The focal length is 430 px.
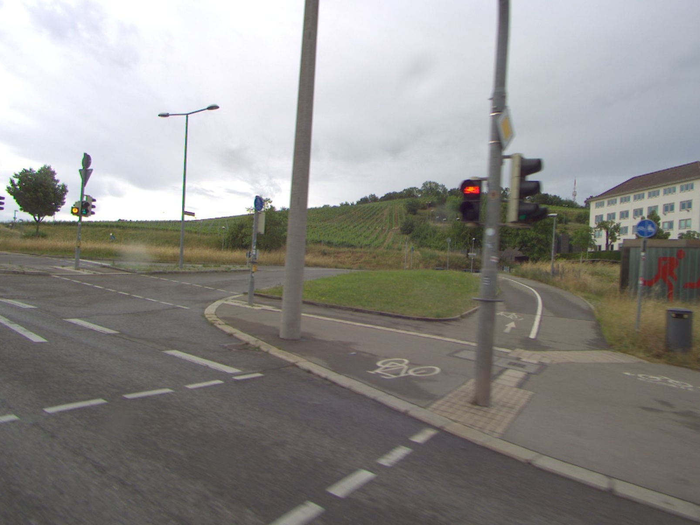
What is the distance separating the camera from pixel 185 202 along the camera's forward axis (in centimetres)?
2356

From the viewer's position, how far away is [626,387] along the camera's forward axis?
6.75 meters

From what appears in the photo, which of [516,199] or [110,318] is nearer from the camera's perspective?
[516,199]

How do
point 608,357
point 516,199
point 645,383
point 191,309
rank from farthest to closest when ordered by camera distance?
point 191,309 → point 608,357 → point 645,383 → point 516,199

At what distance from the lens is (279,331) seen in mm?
9279

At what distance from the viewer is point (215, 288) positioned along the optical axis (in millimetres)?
17062

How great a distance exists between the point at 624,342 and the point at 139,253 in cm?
2842

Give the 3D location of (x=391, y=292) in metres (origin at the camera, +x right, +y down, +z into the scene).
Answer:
(1.69, 1.18, 17.21)

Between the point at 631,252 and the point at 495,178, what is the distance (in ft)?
62.5

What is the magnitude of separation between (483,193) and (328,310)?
27.1ft

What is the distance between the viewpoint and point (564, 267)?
26.6 metres

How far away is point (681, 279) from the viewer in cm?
1933

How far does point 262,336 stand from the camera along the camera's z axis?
854cm

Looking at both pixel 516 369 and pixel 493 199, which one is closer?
pixel 493 199

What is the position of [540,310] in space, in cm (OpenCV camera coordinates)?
(655, 160, 1459)

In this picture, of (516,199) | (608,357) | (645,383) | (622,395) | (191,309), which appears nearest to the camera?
(516,199)

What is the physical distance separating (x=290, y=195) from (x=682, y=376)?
8240 mm

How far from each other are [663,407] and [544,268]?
26035 millimetres

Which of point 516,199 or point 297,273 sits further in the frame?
point 297,273

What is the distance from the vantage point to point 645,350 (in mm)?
9331

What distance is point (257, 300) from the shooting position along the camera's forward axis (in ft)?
47.3

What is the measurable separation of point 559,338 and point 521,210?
6459 mm

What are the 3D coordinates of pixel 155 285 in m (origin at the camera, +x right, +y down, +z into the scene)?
(-7.15, 0.83, 16.19)
